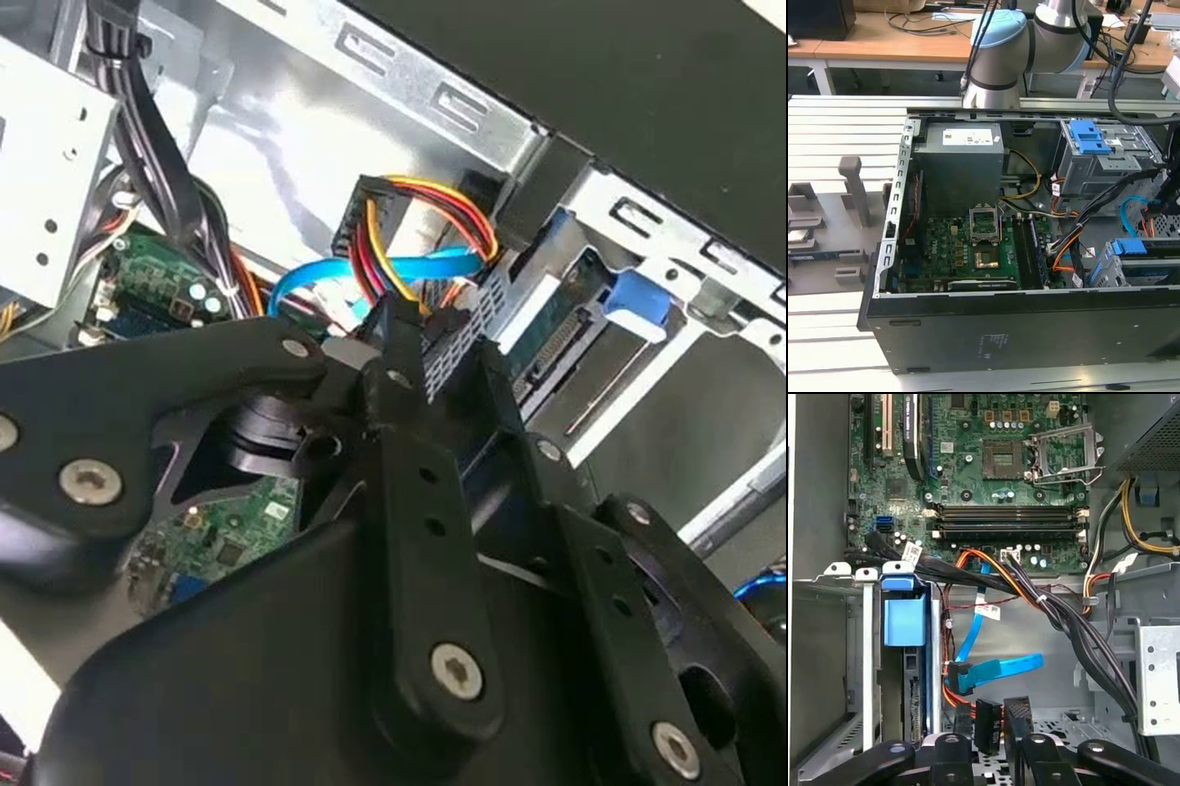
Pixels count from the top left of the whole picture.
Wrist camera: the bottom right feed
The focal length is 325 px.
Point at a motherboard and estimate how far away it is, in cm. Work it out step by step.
Position in the image: (985, 475)
Endpoints: (849, 485), (1087, 485)
Size in the image = 1087 - 849 = 238 px
True size ≈ 24.4 cm
Depth = focal length * true size / size in the image = 325 * 24.4 / 238 = 33.3 cm
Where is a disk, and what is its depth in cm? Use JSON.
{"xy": [905, 623], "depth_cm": 18.4}
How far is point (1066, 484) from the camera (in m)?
0.33
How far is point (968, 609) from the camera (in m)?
0.34
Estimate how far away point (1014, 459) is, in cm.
33.4
